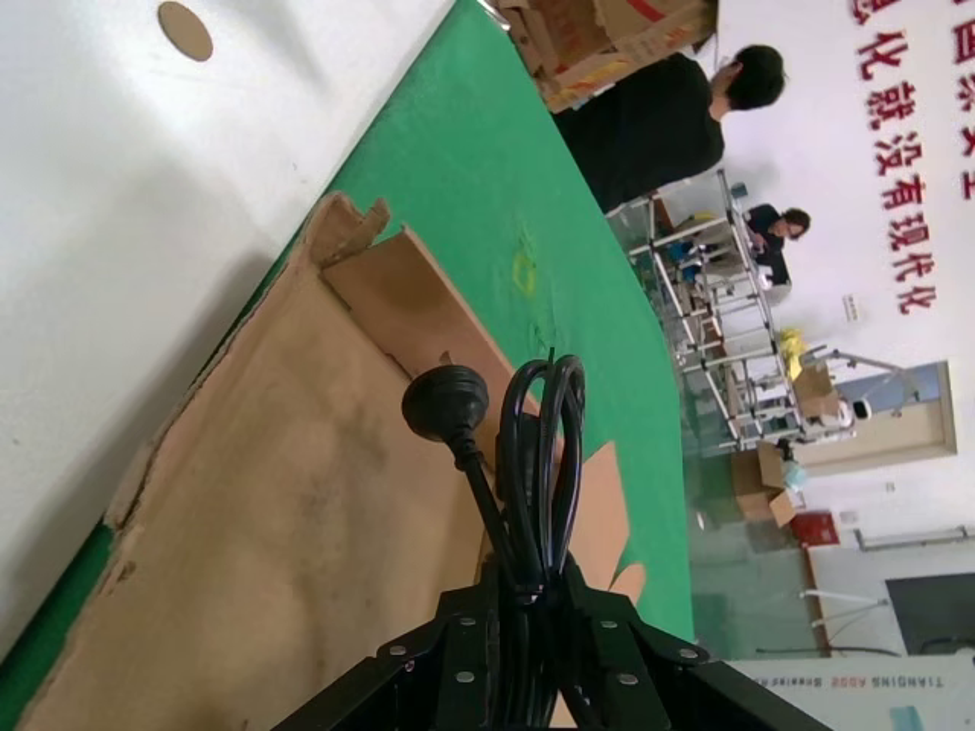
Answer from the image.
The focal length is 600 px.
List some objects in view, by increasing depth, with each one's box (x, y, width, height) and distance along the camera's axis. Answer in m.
1. white board: [0, 0, 451, 658]; 0.226 m
2. open cardboard box: [20, 193, 609, 538]; 0.233 m
3. brown cardboard box: [498, 0, 218, 111]; 1.628 m
4. white board: [731, 652, 244, 79]; 1.887 m
5. yellow plastic bag: [778, 327, 31, 54]; 4.482 m
6. brown cardboard box: [794, 364, 45, 55]; 4.552 m
7. metal frame cart: [628, 169, 176, 280]; 4.696 m
8. brown cardboard box: [731, 442, 66, 85]; 4.931 m
9. red box: [791, 510, 48, 37]; 6.340 m

